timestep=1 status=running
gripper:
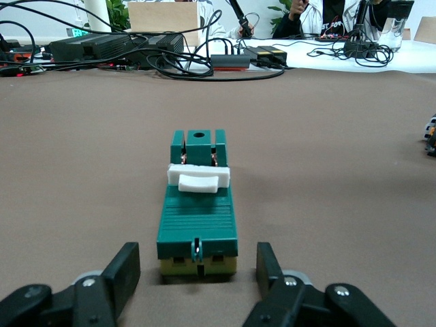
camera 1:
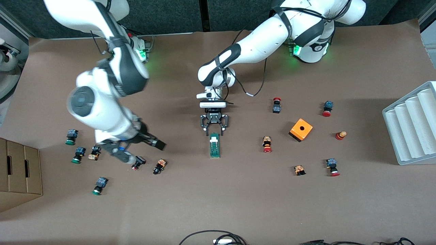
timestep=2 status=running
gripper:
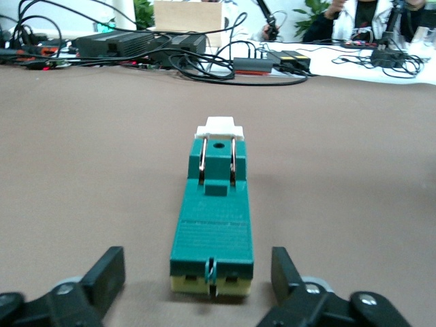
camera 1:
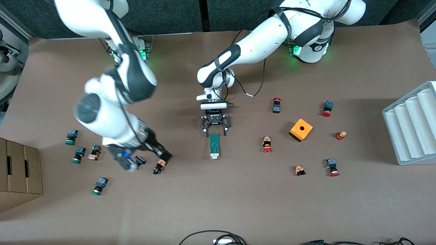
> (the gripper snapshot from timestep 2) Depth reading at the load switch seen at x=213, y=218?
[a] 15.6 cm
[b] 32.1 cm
a
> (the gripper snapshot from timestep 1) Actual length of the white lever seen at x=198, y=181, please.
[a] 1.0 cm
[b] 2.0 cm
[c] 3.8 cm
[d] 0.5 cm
c
